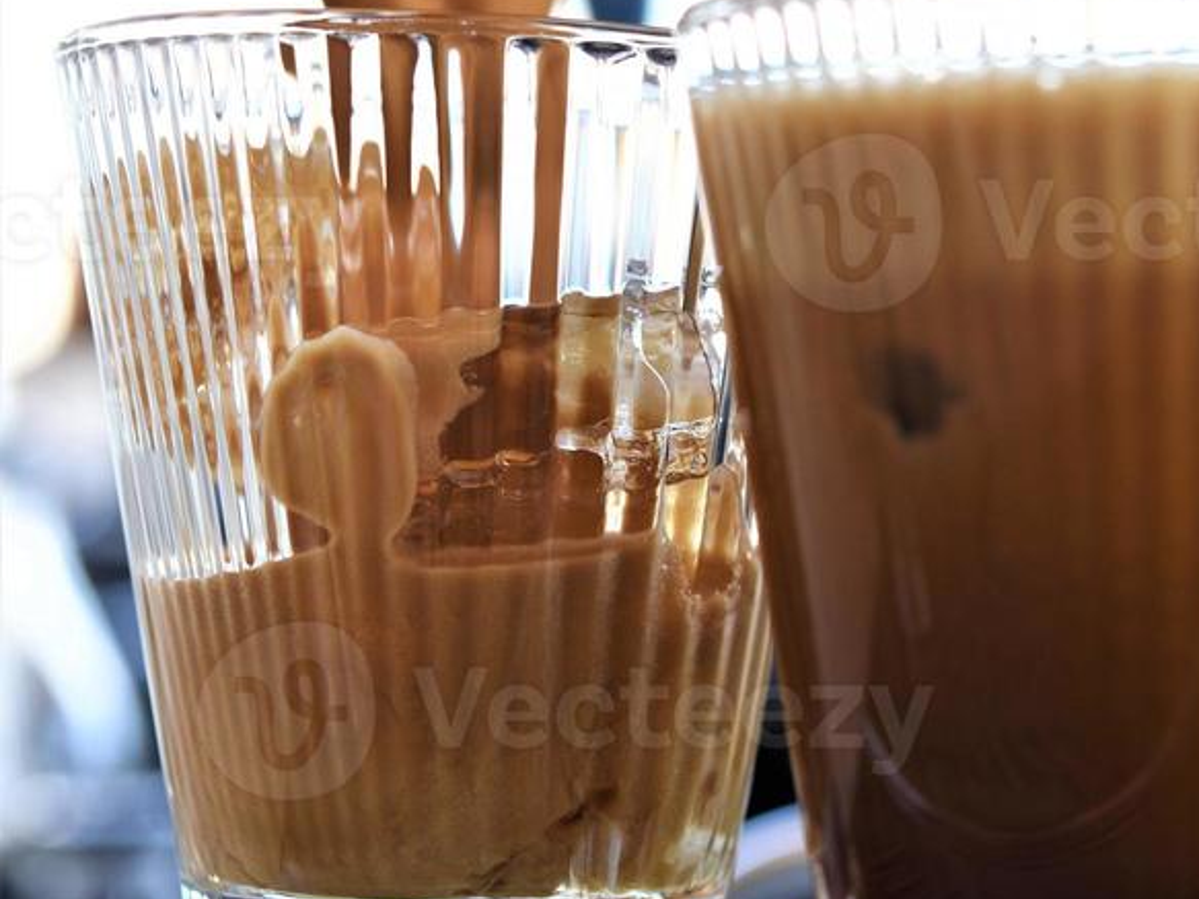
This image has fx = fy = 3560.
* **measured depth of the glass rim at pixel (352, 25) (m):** 0.346
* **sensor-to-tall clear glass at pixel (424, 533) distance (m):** 0.342
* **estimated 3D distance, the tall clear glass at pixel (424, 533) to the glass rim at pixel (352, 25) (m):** 0.050
